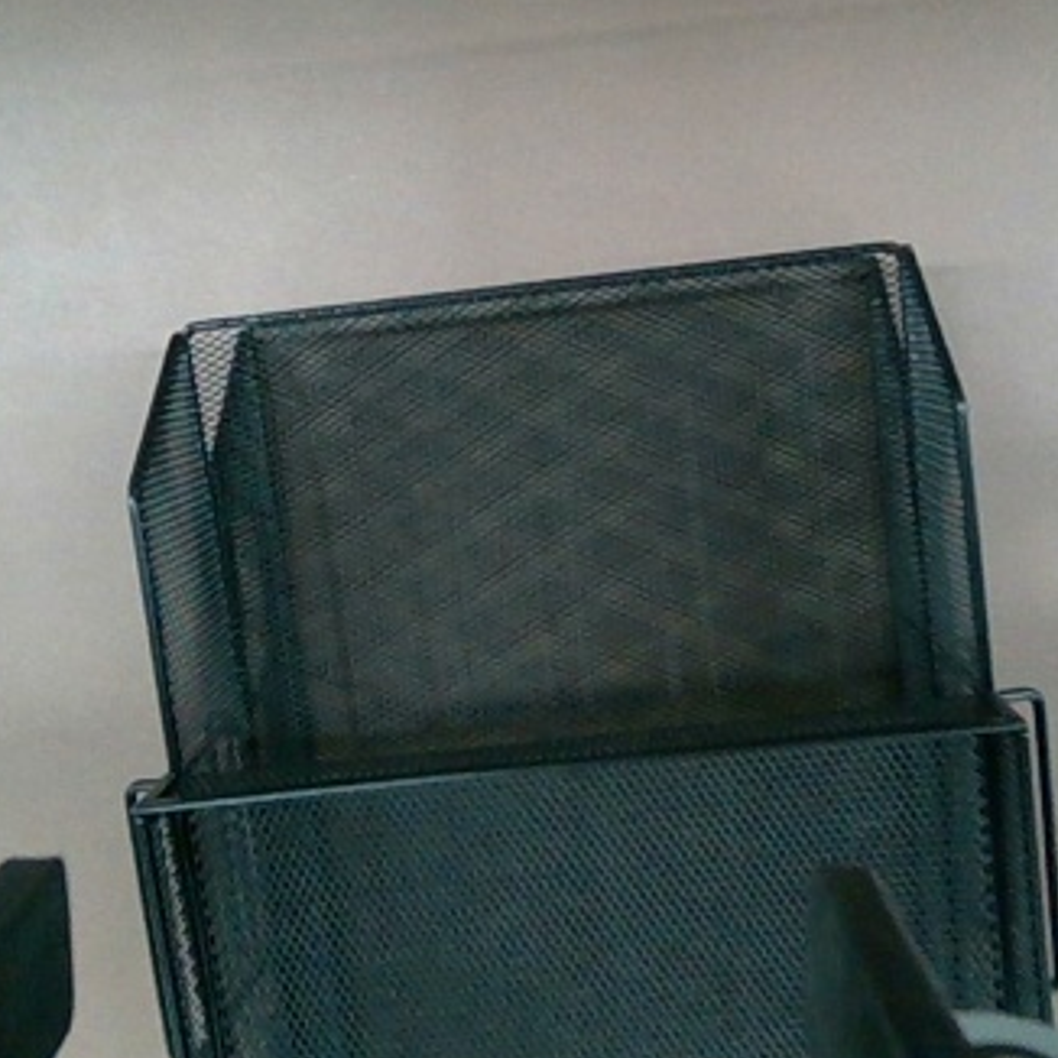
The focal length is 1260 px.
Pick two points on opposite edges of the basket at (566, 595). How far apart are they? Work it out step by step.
Real size ≈ 25.0 cm
Edge pixels: (130, 806), (1007, 705)
Apparent size = √((1007 - 130)² + (806 - 705)²) = 883 px
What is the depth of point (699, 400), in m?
0.480
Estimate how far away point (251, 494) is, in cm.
47.4
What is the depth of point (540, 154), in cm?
47.8
